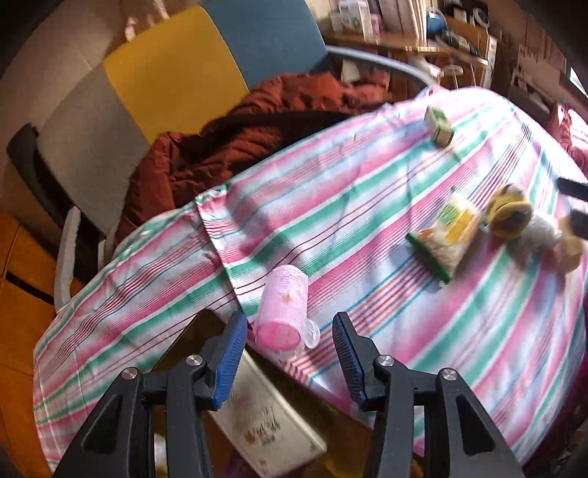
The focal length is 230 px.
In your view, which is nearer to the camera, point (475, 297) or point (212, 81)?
point (475, 297)

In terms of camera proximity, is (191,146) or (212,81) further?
(212,81)

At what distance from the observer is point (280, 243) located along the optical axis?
0.230 m

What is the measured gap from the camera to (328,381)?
0.169m

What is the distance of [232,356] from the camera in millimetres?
86

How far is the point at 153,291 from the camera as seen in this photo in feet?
0.803

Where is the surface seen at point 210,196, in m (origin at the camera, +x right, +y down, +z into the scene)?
(-0.108, -0.083, 0.293)

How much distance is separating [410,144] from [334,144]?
11.4cm

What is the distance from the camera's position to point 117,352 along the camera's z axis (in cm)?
22.0

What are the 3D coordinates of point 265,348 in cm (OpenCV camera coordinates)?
(-1.6, 6.1, 14.2)

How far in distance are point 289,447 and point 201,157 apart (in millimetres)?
444

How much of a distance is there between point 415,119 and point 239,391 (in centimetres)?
44.2

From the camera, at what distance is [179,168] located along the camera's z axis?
1.253 ft

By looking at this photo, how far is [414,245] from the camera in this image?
19.6 cm

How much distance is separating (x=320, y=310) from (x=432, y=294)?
4.20 inches

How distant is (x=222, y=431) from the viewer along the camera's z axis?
128mm

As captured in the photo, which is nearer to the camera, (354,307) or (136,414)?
(136,414)

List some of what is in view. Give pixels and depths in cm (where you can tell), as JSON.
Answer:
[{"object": "pink plastic cup", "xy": [283, 313], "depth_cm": 14.0}, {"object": "printed box", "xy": [265, 422], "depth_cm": 11.5}, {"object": "striped tablecloth", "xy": [367, 205], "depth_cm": 23.3}, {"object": "yellow plush toy", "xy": [511, 217]}, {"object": "snack packet", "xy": [448, 231], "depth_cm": 17.7}, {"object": "small green-and-cream box", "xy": [439, 127], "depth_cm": 23.6}]
